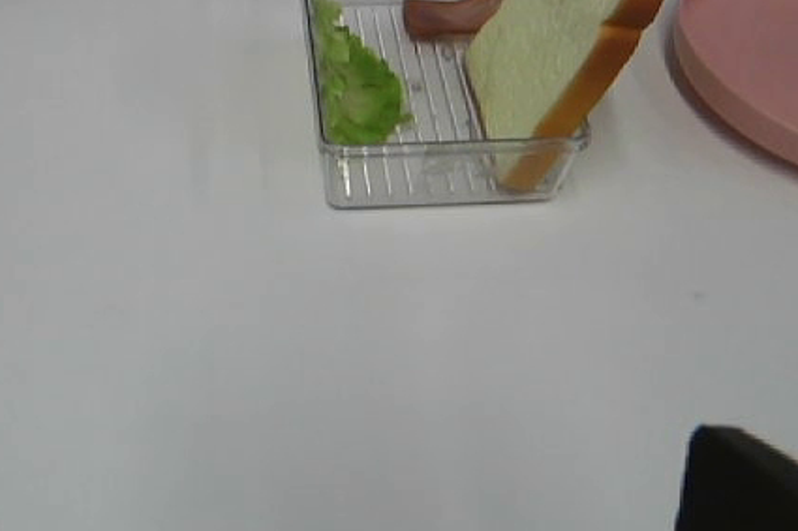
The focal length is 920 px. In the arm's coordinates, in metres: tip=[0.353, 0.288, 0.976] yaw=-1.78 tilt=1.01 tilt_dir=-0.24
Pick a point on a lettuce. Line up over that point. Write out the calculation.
Lettuce: pixel (352, 70)
Spot straight below the gripper: below the picture
Error right in the picture ≈ 0.031 m
Error up in the picture ≈ 0.357 m
Picture right, in the arm's axes = (cos(yaw), sin(yaw)) = (cos(-1.78), sin(-1.78)) = (-0.208, -0.978)
Picture up, in the arm's axes = (-sin(yaw), cos(yaw)) = (0.978, -0.208)
Move = error right × picture right + error up × picture up = 0.031 × (-0.208, -0.978) + 0.357 × (0.978, -0.208) = (0.343, -0.105) m
Goal = tip + move = (0.353, 0.288) + (0.343, -0.105) = (0.696, 0.183) m
Distance to move = √(0.343² + (-0.105)²) = 0.359 m
Already lined up (within 0.02 m)? 0.359 ≥ 0.02, so no
